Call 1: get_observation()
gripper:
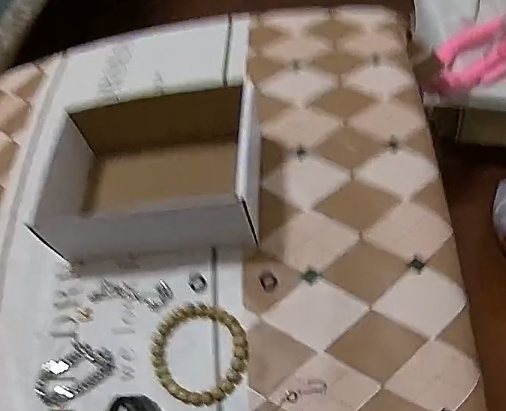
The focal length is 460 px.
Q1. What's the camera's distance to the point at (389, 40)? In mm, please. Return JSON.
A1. {"value_mm": 483}

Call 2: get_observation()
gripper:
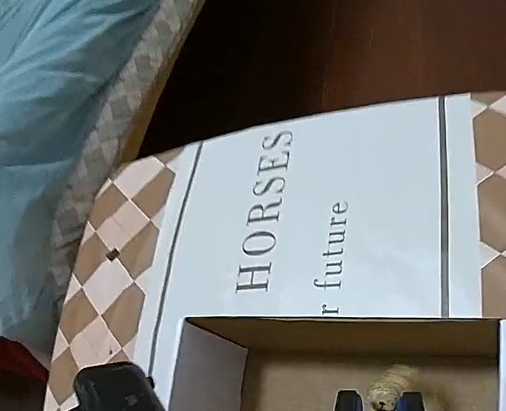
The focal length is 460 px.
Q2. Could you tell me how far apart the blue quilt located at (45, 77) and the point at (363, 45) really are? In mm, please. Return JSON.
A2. {"value_mm": 812}

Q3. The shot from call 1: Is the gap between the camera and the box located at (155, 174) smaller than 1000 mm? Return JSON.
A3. {"value": true}

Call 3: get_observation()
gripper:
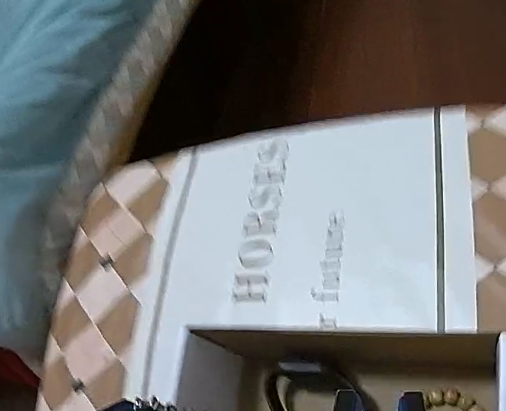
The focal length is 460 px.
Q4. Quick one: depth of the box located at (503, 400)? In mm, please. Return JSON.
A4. {"value_mm": 158}

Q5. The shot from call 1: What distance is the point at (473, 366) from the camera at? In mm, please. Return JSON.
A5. {"value_mm": 294}

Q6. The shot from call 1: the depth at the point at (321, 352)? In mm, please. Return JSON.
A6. {"value_mm": 319}

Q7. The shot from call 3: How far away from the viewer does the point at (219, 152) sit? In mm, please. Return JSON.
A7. {"value_mm": 431}

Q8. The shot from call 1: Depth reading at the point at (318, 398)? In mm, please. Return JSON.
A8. {"value_mm": 302}

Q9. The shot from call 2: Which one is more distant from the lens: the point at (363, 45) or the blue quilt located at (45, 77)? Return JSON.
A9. {"value": "point at (363, 45)"}

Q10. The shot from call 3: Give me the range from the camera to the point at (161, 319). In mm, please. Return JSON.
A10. {"value_mm": 366}

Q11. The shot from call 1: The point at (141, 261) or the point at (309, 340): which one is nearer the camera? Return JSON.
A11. {"value": "point at (309, 340)"}

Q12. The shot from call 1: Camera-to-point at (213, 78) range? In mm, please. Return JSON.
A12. {"value_mm": 488}

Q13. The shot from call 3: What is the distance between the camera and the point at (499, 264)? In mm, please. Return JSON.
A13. {"value_mm": 255}

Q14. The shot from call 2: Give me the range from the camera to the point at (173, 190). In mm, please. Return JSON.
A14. {"value_mm": 434}

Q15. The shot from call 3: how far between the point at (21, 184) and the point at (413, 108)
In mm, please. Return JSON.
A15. {"value_mm": 769}

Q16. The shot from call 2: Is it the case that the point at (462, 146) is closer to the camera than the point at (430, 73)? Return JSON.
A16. {"value": true}

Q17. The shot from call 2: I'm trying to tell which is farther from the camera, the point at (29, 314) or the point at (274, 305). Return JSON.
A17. {"value": "point at (29, 314)"}

